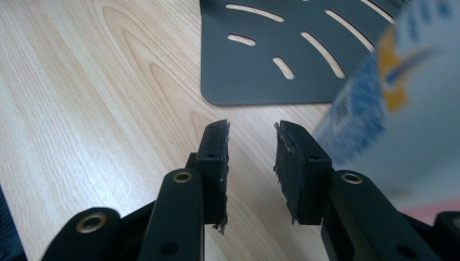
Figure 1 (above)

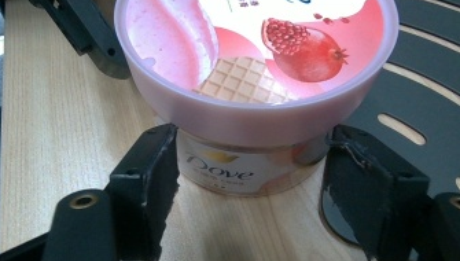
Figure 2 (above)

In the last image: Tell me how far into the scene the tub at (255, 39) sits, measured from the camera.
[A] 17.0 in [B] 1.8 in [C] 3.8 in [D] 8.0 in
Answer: C
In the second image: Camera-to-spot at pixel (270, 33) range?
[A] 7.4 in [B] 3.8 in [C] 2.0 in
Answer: B
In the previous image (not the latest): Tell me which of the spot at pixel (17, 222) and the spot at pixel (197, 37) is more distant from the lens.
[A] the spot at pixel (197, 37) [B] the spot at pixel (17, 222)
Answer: A
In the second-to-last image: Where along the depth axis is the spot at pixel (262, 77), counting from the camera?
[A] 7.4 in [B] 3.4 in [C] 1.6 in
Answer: A
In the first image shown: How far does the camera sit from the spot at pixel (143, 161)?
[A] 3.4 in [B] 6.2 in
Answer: B
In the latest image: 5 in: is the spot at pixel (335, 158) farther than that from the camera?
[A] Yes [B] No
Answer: B
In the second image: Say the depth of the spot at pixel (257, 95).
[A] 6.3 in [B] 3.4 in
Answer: B
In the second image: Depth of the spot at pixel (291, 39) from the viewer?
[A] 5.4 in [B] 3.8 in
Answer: B
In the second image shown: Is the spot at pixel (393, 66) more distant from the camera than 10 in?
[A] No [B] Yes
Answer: A
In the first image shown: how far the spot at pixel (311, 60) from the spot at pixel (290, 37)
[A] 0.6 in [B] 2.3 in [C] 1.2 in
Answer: C
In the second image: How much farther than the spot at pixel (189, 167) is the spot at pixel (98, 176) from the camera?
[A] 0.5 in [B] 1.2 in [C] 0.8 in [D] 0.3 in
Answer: B
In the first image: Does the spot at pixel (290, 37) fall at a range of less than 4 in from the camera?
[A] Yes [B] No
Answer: B
